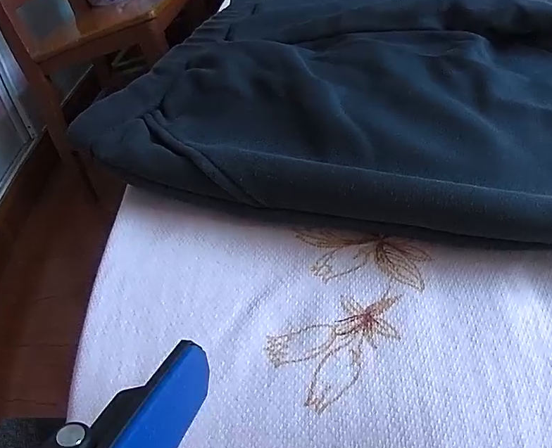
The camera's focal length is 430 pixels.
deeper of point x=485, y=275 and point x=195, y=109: Point x=195, y=109
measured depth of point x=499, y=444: 5.0 inches
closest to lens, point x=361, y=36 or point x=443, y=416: Point x=443, y=416
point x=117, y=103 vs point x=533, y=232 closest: Point x=533, y=232
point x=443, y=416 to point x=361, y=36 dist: 12.4 inches
